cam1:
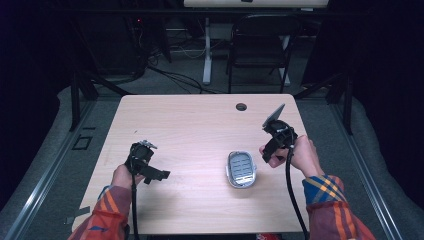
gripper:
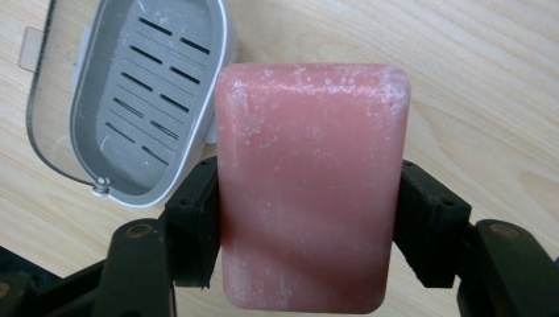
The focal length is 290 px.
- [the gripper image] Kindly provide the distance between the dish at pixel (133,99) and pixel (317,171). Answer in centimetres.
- 14cm
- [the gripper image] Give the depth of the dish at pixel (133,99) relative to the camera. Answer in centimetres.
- 17cm
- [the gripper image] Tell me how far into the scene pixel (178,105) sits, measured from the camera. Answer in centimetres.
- 16cm
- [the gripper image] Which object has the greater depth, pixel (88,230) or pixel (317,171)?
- Pixel (88,230)
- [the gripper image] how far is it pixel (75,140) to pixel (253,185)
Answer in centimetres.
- 15cm
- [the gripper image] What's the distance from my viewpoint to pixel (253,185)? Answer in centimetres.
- 8cm
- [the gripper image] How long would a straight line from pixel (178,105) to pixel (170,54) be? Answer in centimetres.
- 3cm
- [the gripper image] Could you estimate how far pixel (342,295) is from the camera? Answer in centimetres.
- 9cm
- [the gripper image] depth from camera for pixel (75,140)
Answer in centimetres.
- 17cm
